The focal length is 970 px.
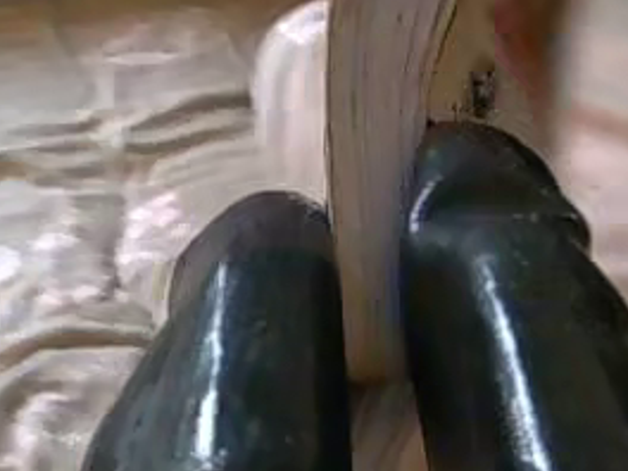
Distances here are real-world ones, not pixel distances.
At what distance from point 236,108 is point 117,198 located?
130 millimetres

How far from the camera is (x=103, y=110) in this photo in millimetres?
794

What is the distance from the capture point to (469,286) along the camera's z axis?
6.9 cm

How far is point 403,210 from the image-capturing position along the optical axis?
0.271 feet

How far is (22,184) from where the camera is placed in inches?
28.88

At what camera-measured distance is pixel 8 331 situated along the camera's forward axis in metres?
0.614

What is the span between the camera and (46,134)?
77.7cm

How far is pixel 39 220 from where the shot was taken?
703mm

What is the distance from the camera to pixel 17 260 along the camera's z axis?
0.671 m

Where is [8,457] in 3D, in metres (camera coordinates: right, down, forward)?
(-0.170, 0.124, 0.530)

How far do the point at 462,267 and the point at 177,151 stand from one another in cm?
69.4

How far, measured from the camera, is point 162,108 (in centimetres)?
79.1

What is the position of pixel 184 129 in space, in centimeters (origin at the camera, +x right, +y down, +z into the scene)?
(-10.3, -8.3, 76.9)

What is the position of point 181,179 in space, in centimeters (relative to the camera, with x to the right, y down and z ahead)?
(-10.0, -4.1, 72.9)
